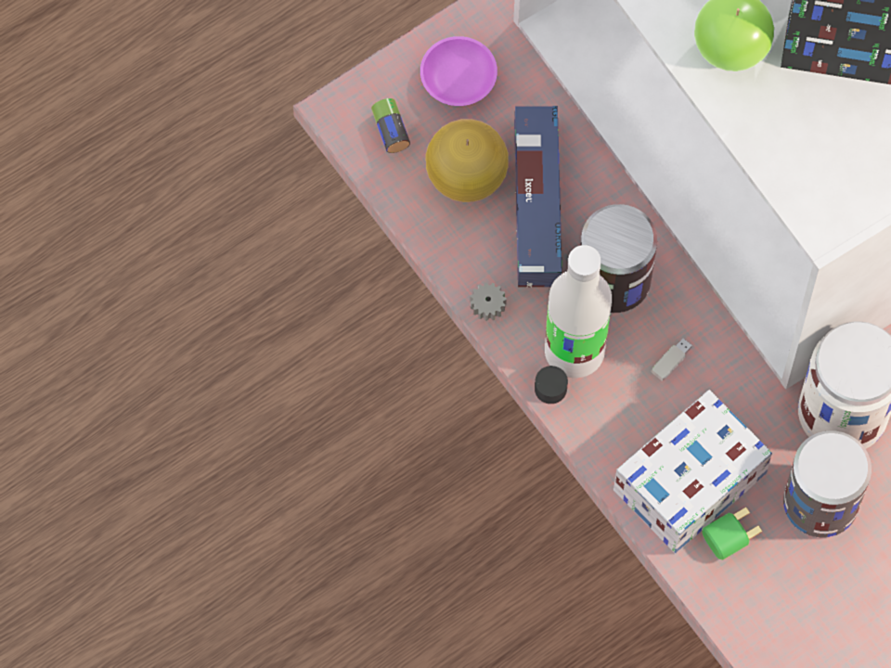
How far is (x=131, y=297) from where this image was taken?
4310mm

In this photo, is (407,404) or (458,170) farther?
(407,404)

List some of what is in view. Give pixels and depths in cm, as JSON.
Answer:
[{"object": "battery", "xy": [391, 125], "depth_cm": 346.6}, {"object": "cap", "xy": [550, 384], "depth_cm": 336.9}]

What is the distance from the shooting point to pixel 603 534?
165.27 inches

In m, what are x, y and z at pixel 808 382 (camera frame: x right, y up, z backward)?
(0.349, -0.047, -3.286)

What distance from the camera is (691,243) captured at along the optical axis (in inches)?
135.40

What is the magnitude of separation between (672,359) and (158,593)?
100.7cm

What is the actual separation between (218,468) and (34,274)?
0.35m

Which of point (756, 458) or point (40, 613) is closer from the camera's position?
point (756, 458)

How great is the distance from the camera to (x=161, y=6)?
14.631 feet

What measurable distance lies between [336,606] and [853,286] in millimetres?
1140

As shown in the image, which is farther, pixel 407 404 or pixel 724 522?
pixel 407 404

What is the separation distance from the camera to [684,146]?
3479 millimetres

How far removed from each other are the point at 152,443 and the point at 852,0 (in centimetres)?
147.2

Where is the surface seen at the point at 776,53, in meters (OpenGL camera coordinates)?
(0.308, 0.261, -3.182)

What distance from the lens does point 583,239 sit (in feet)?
10.93

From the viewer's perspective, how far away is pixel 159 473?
4.22m

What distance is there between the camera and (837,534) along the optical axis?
10.931ft
